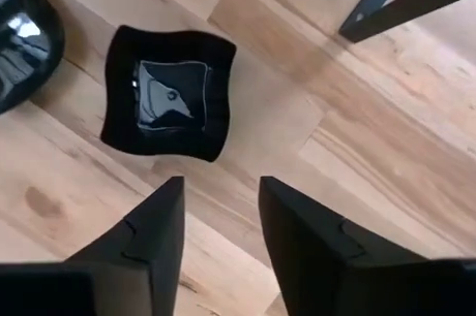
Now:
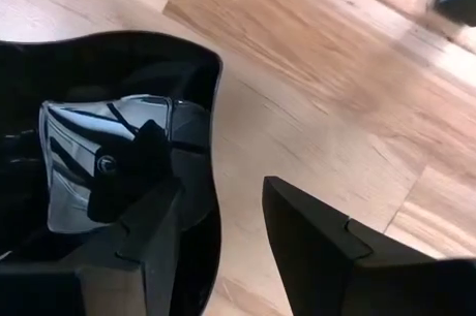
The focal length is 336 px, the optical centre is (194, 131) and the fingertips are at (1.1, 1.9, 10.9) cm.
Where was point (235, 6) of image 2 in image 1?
[242, 21]
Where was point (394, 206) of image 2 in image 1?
[312, 127]
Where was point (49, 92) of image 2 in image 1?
[148, 56]
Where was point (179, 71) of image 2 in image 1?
[214, 52]
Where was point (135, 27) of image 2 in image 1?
[193, 27]
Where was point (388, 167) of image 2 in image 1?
[311, 108]
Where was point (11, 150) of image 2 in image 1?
[129, 83]
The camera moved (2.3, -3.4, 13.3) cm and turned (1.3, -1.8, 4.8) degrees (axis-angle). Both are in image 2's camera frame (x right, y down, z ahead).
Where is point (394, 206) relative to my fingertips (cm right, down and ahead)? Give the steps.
Same point in image 1: (312, 127)
Lens distortion: small
With the camera's turn undone = (312, 127) rotated by (-1.3, 1.8, -4.8) degrees = (323, 124)
Parallax in y = 124 - 206 = -82 px
Pixels from centre = 124 - 131 = -7 px
Depth = (focal length · move down - pixels from centre · move ahead) / parallax = (336 · (-3.4) - (-7) · 13.3) / (-82) = (-1142.4 - (-93.1)) / (-82) = -1049.3 / (-82) = 12.8 cm
Right of the camera = (x - centre x) · depth / focal length = (394 - 194) · 12.8 / 336 = 7.6 cm
Down from the camera = (y - centre y) · depth / focal length = (206 - 131) · 12.8 / 336 = 2.9 cm
From the fingertips = (right, down, depth) - fingertips = (7.6, 2.9, 12.8) - (1.1, 1.9, 10.9) = (6.5, 1.0, 1.9) cm
Is that point where the fingertips would close? no
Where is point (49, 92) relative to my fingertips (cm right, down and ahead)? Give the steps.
Same point in image 1: (148, 56)
Lens distortion: small
With the camera's turn undone = (148, 56) rotated by (-1.3, 1.8, -4.8) degrees = (153, 68)
Parallax in x = 153 - 49 = 104 px
Pixels from centre = 153 - 194 = -41 px
Depth = (focal length · move right - pixels from centre · move ahead) / parallax = (336 · 2.3 - (-41) · 13.3) / 104 = (772.8 - (-545.3)) / 104 = 1318.1 / 104 = 12.7 cm
Right of the camera = (x - centre x) · depth / focal length = (49 - 194) · 12.7 / 336 = -5.5 cm
Down from the camera = (y - centre y) · depth / focal length = (92 - 131) · 12.7 / 336 = -1.5 cm
From the fingertips = (right, down, depth) - fingertips = (-5.5, -1.5, 12.7) - (1.1, 1.9, 10.9) = (-6.6, -3.4, 1.8) cm
Is that point where the fingertips would close? no
